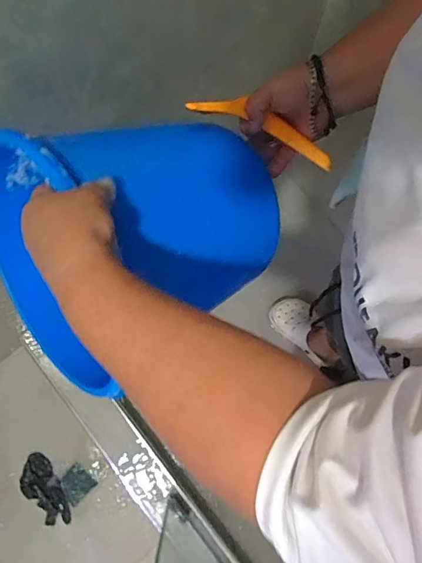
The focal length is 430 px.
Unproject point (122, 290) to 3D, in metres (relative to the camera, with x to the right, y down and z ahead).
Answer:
(-0.051, 0.005, 0.246)

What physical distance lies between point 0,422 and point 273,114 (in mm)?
1023

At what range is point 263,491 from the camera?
0.195 metres

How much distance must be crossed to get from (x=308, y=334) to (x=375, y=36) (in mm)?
786

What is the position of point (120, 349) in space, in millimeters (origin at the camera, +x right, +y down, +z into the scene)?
(-49, 37, 232)

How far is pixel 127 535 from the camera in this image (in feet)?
3.435

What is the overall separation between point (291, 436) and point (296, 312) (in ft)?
3.069

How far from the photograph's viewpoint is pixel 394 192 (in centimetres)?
21.1

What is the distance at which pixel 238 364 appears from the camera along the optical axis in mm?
227

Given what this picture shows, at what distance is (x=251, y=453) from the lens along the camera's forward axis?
20.1cm

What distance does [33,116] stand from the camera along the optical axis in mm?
494

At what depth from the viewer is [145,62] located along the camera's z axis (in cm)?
54.1

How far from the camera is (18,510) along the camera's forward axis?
1.038 metres

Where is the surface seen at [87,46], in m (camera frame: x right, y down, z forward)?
(-0.132, -0.253, 0.460)

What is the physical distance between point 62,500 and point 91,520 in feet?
0.284

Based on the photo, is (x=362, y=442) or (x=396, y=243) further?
(x=396, y=243)

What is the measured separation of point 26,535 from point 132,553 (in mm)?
255

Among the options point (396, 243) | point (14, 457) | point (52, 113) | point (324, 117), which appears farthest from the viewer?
point (14, 457)

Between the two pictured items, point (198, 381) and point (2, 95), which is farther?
point (2, 95)

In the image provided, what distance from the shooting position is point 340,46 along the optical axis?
40.5 centimetres

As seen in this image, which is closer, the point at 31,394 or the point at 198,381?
the point at 198,381

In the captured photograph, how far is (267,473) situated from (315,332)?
89.1 centimetres

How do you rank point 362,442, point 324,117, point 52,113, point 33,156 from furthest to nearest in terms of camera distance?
point 52,113
point 324,117
point 33,156
point 362,442
